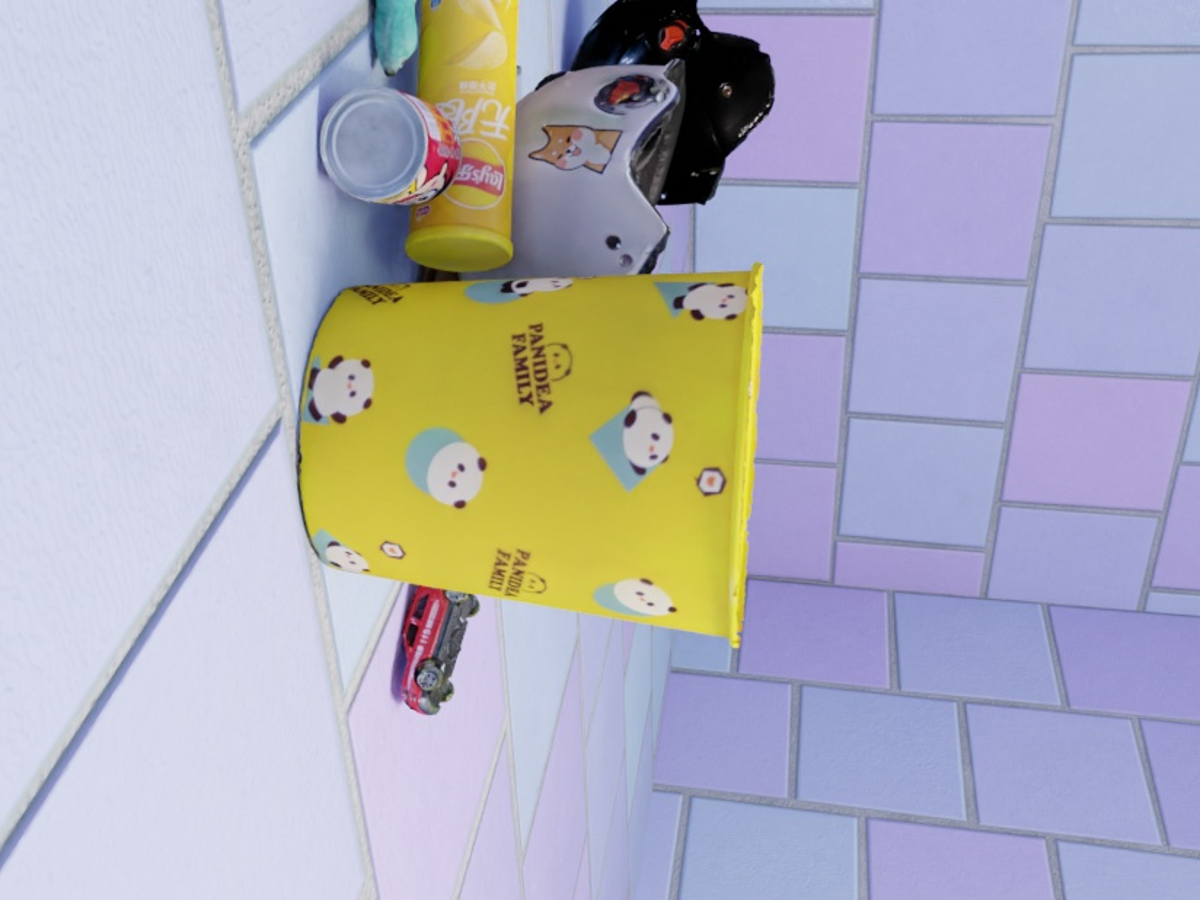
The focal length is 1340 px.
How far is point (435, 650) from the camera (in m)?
0.988
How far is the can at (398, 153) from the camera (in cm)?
80.7
